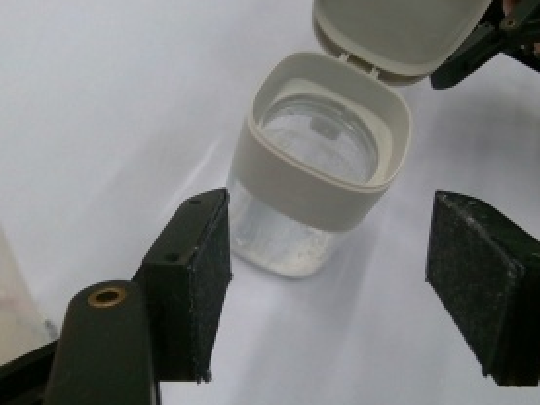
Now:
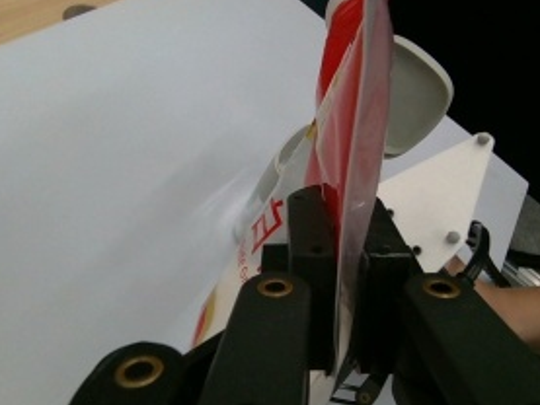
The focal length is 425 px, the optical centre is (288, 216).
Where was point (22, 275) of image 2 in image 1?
out of view
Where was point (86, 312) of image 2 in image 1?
hidden
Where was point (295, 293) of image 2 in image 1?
on the gripper
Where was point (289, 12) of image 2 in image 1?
out of view
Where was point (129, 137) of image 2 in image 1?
[46, 135]
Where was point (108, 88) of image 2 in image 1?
[4, 75]
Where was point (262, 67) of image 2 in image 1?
[211, 9]
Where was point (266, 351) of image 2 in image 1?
on the gripper
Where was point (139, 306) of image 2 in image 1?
hidden
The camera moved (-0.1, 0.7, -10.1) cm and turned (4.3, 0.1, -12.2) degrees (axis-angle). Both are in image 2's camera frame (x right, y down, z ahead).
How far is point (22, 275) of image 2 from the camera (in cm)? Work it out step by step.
Same point in image 1: out of view, so can't triangulate
Depth by eye ≈ 28.3 cm
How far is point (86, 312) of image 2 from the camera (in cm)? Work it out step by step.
Same point in image 1: hidden, so can't triangulate
Depth by eye ≈ 28.7 cm
